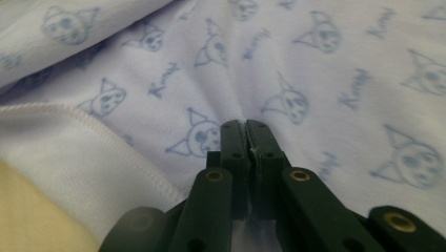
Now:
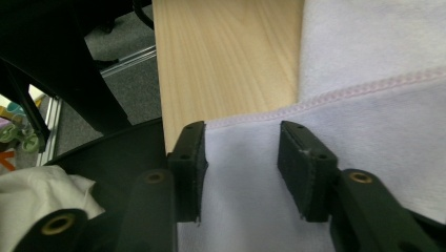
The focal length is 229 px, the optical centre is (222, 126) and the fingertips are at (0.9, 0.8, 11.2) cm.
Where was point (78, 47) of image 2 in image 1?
out of view
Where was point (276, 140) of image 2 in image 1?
[40, 58]
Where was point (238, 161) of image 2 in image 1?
[6, 75]
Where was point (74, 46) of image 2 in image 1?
out of view
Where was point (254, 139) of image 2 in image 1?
[22, 59]
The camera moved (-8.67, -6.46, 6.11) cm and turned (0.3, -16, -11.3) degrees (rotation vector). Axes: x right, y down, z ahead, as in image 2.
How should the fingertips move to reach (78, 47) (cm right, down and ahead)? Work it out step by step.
Same point in image 1: out of view, so can't triangulate
Depth ≈ 26.5 cm
Right of the camera = (x − centre x) × depth ÷ focal length = (78 − 222) × 26.5 ÷ 229 = -16.7 cm
Down from the camera = (y − centre y) × depth ÷ focal length = (47 − 126) × 26.5 ÷ 229 = -9.1 cm
From the fingertips = (right, down, depth) − fingertips = (-16.7, -9.1, 26.5) − (0.9, 0.8, 11.2) = (-17.6, -9.9, 15.3) cm
Between the fingers? no
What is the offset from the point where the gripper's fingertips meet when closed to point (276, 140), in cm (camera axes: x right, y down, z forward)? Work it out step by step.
Same point in image 1: (40, 58)
Lens distortion: small
With the camera's turn undone = (40, 58) rotated by (-0.3, 16, 11.3) degrees = (140, 46)
Shift in x = 140 − 276 = -136 px
Pixels from centre = 140 − 222 = -82 px
Depth = (focal length × move right − pixels from centre × move ahead) ÷ shift = (229 × (-8.67) − (-82) × 6.11) ÷ (-136) = (-1985.43 − (-501.02)) ÷ (-136) = -1484.41 ÷ (-136) = 10.9 cm
Right of the camera = (x − centre x) × depth ÷ focal length = (276 − 222) × 10.9 ÷ 229 = 2.6 cm
Down from the camera = (y − centre y) × depth ÷ focal length = (140 − 126) × 10.9 ÷ 229 = 0.7 cm
From the fingertips = (right, down, depth) − fingertips = (2.6, 0.7, 10.9) − (0.9, 0.8, 11.2) = (1.7, -0.1, -0.3) cm
Between the fingers? yes
